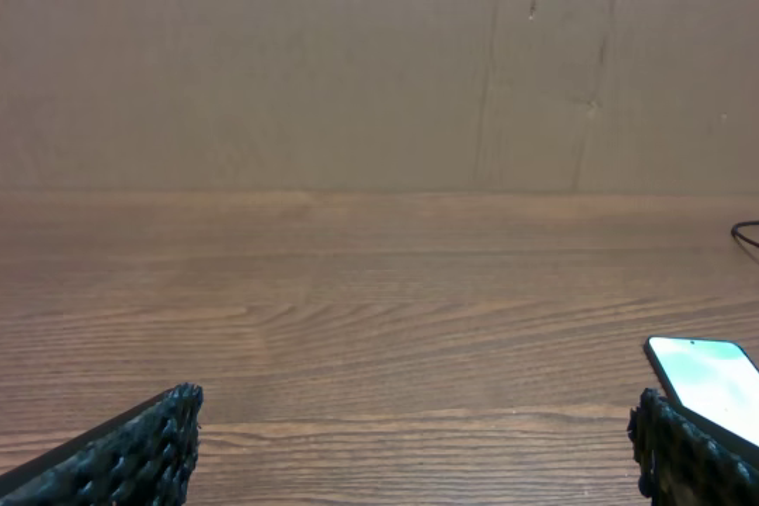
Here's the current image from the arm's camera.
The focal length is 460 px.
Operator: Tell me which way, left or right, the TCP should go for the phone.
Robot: Right
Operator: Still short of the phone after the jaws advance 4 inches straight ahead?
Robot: Yes
